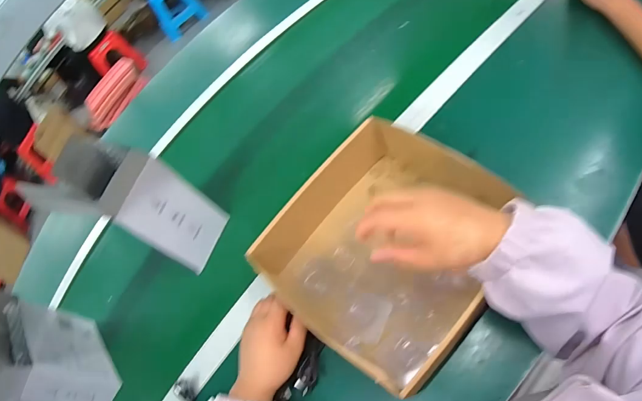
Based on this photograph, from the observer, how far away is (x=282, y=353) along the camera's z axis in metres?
0.379

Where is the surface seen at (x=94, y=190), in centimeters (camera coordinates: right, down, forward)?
(-33.2, -1.9, 46.5)

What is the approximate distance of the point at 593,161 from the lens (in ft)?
1.272

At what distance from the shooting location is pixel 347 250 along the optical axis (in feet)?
1.506

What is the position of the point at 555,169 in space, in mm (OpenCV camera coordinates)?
(292, -43, 400)

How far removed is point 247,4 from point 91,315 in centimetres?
95.9

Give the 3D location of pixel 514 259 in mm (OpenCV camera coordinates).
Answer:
(153, 47, 265)

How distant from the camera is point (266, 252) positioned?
1.410ft

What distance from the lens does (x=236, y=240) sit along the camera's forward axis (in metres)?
0.591

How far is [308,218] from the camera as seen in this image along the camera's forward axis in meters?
0.460

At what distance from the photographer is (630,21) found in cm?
39.3

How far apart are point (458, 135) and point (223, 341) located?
422 millimetres

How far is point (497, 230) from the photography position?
280mm

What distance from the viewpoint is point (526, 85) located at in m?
0.476
